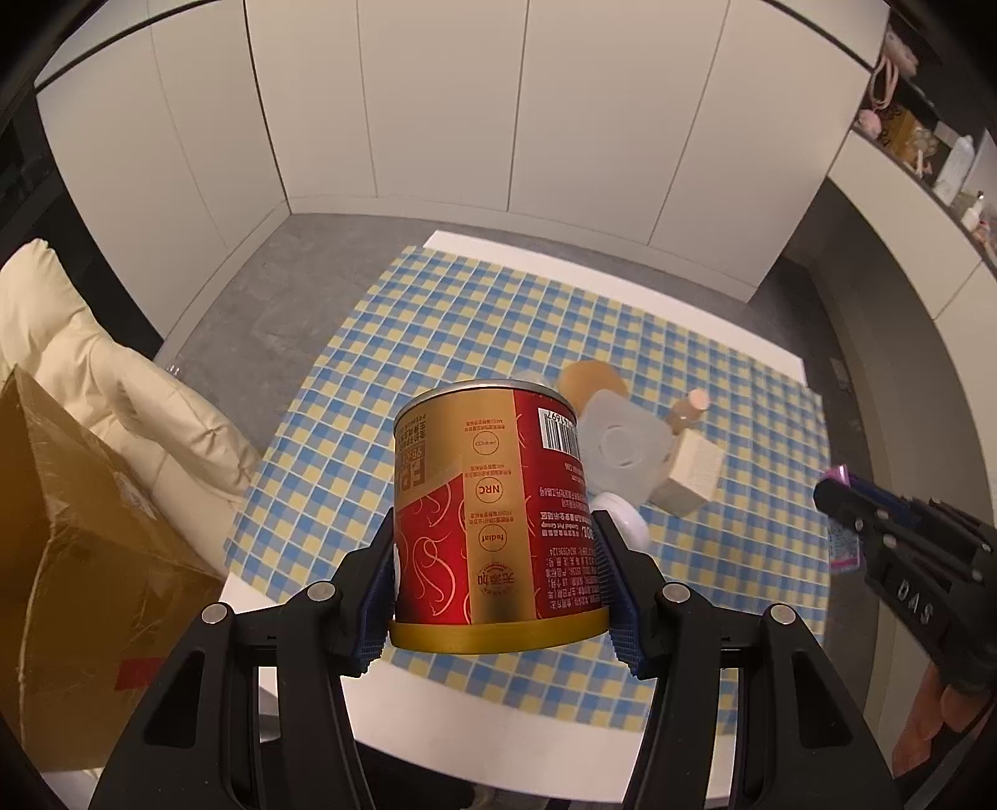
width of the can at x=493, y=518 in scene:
48 mm
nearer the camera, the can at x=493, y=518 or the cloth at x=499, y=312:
the can
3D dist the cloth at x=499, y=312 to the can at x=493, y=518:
342 mm
